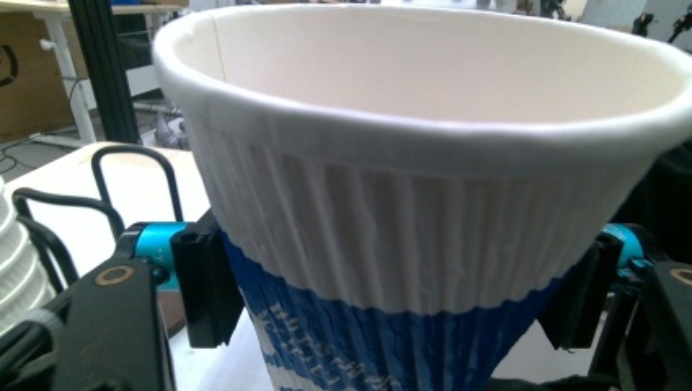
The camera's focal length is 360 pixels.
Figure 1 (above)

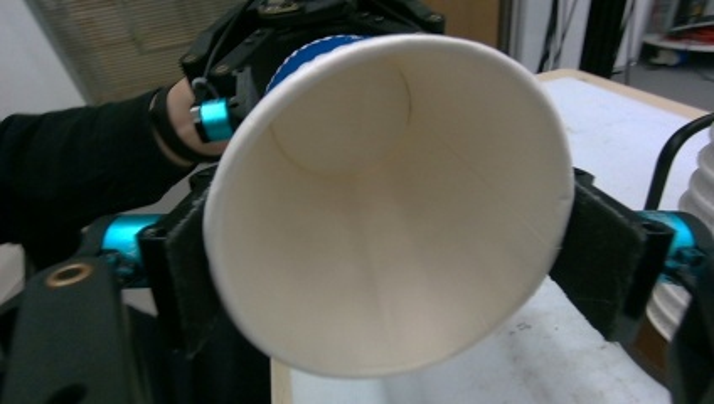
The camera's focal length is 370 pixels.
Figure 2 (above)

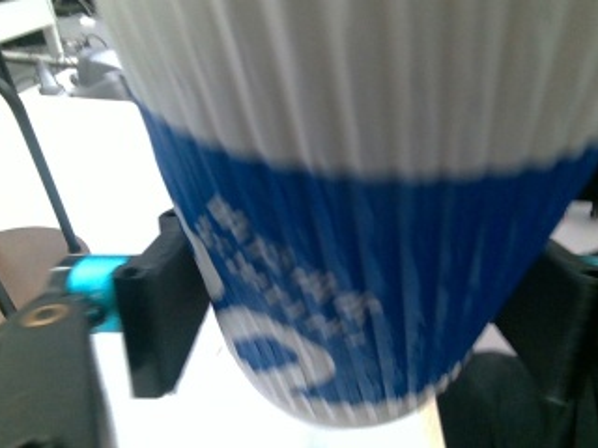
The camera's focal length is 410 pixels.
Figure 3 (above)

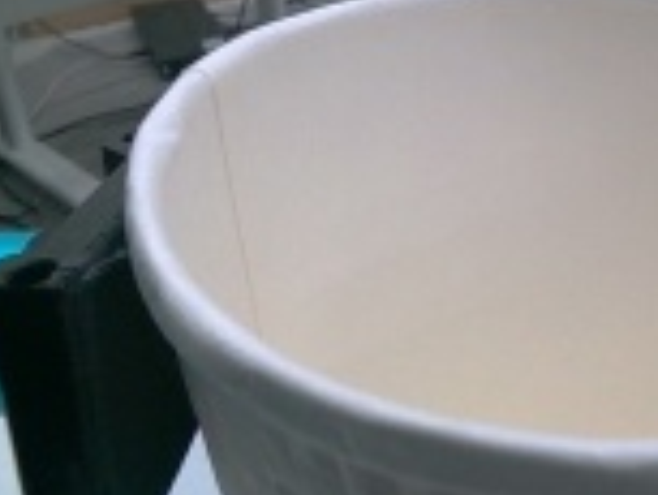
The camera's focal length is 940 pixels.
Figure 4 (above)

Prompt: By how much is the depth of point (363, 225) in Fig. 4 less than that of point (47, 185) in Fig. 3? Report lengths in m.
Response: 0.15

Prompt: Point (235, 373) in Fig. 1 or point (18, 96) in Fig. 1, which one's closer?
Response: point (235, 373) in Fig. 1

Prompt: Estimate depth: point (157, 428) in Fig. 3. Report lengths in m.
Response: 0.20

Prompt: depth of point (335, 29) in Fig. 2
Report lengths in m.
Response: 0.17

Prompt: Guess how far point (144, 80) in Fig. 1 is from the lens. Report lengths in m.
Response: 2.21

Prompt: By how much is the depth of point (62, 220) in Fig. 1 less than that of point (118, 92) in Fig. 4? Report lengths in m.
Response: 1.75

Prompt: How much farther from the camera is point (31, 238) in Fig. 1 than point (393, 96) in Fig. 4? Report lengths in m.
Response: 0.10

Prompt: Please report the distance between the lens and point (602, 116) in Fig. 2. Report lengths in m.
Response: 0.48

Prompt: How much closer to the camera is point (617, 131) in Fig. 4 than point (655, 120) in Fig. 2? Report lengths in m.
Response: 0.36

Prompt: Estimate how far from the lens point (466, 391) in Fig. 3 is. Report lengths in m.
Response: 0.35

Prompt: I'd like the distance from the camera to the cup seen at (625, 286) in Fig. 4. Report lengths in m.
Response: 0.10

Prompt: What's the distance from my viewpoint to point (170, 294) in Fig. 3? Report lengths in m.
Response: 0.08

